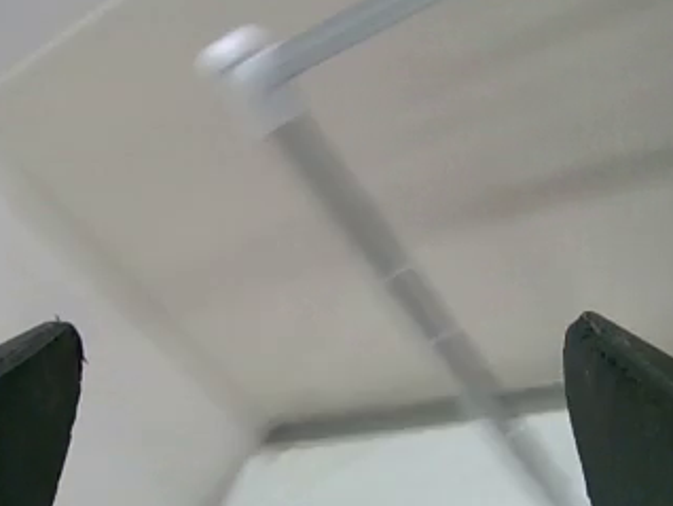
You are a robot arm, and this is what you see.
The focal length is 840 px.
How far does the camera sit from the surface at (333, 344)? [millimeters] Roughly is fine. 1027 mm.
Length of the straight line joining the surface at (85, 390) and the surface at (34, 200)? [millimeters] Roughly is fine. 238 mm.
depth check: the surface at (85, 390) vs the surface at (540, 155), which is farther The surface at (85, 390).
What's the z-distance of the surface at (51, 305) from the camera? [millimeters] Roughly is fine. 1006 mm.
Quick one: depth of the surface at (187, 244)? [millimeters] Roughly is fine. 1015 mm.
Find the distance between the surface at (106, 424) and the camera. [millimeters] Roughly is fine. 1032 mm.
